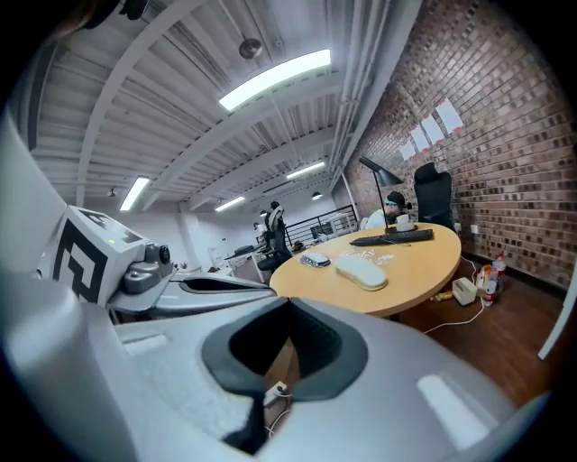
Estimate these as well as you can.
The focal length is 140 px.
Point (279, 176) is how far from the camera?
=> 5112 millimetres
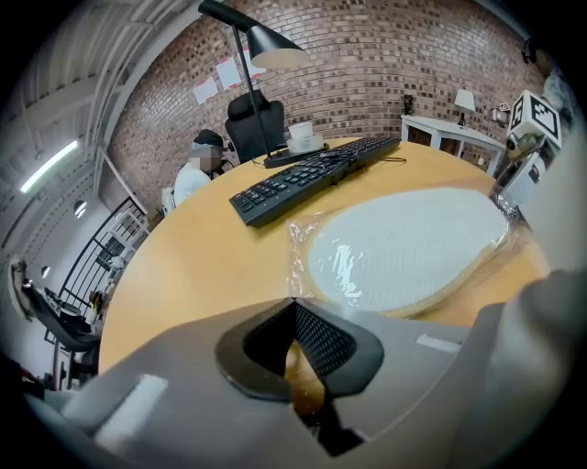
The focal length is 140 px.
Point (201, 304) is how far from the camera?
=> 135 millimetres
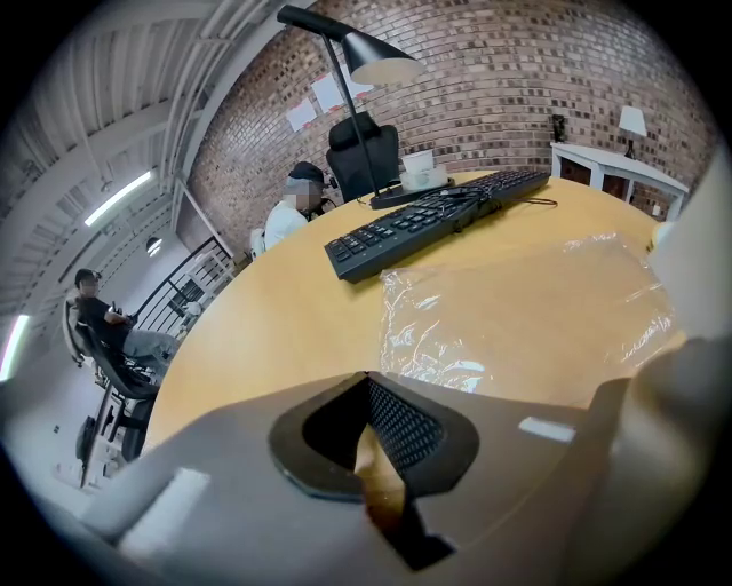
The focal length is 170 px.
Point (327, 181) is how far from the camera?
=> 982 millimetres
